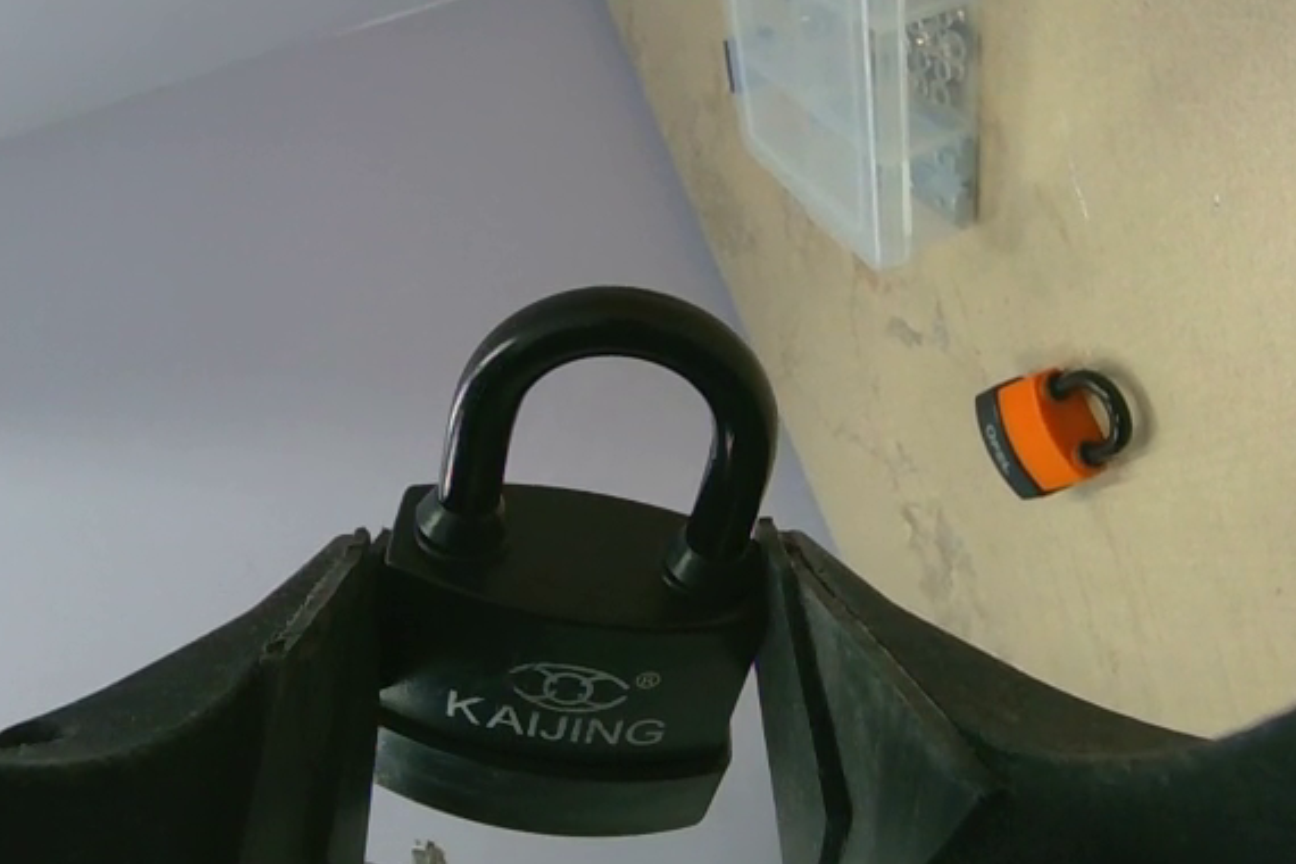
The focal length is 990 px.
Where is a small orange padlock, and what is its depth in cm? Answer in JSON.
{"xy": [1051, 446], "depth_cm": 35.3}
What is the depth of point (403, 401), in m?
0.798
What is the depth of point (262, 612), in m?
0.101
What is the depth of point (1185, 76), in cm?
25.9
